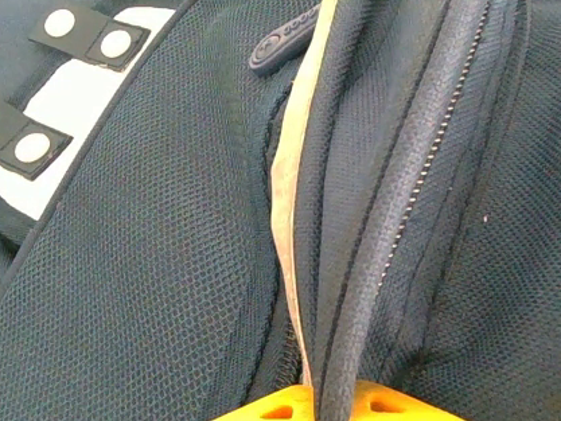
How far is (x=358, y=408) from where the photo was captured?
0.078m

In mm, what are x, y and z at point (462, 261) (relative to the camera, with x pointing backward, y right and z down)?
(-96, 34, 10)

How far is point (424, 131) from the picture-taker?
0.242 feet

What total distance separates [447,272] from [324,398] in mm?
37

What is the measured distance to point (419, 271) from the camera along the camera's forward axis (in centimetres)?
9.5

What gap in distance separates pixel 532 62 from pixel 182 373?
0.097m

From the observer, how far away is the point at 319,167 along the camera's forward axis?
8.9cm

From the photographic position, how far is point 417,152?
0.073 m

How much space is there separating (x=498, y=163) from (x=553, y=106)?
0.015 m

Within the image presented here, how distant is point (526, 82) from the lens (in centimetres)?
10.1

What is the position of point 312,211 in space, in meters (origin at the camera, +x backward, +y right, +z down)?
(-0.087, 0.005, 0.000)

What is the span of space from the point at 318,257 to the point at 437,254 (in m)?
0.026

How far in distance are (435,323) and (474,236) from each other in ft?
0.060

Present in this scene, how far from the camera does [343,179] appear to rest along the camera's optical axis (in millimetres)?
83

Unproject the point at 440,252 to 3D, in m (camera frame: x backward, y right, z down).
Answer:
(-0.096, 0.030, 0.008)

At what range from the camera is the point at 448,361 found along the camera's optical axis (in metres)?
0.092

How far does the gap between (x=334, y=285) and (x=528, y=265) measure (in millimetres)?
39

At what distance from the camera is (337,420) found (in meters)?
0.073
